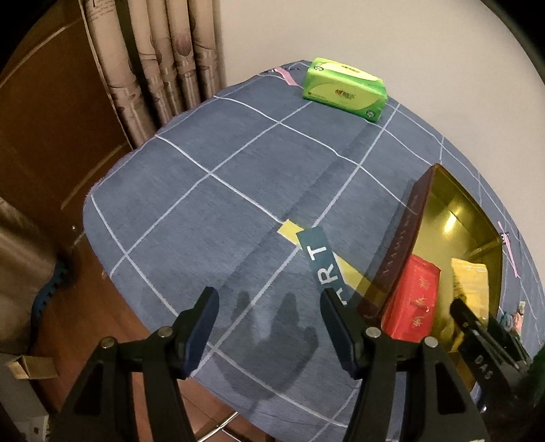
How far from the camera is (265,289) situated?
0.17m

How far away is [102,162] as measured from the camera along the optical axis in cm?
58.4

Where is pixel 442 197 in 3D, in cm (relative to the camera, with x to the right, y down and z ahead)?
(25.1, -5.4, 22.0)

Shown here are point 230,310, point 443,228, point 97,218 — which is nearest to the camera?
point 230,310

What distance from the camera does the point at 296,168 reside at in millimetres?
227

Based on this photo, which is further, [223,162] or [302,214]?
[223,162]

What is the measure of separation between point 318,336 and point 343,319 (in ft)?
0.31

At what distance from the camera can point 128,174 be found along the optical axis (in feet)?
0.70

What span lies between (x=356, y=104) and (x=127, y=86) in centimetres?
60.2

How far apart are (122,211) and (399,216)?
1.050 ft

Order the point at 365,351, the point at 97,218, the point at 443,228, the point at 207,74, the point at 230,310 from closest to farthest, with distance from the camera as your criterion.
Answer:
the point at 365,351 < the point at 230,310 < the point at 97,218 < the point at 443,228 < the point at 207,74

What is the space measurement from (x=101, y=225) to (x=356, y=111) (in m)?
0.40

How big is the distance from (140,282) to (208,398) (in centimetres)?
62.9

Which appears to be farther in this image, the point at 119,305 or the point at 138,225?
the point at 119,305

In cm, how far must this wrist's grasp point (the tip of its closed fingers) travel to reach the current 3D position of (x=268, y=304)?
4.3

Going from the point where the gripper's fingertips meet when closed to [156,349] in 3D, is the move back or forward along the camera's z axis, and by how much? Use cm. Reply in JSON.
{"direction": "back", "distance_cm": 7.3}

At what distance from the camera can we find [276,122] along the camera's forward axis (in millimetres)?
261

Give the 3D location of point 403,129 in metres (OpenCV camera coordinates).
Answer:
(0.247, -0.194, 0.290)

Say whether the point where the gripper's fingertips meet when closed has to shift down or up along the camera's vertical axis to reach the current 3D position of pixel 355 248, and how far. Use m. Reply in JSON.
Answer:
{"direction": "up", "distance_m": 0.021}

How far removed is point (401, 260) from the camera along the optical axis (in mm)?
147

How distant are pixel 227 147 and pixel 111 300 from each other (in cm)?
73.8

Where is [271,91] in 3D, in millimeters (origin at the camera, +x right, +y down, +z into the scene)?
(5, -244, 297)

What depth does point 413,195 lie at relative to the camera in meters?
0.21

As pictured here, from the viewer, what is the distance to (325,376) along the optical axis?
14.4 cm

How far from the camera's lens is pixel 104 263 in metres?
0.17

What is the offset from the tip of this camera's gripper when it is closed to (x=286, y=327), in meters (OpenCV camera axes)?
(0.015, 0.042, 0.029)

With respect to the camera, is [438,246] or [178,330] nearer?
[178,330]
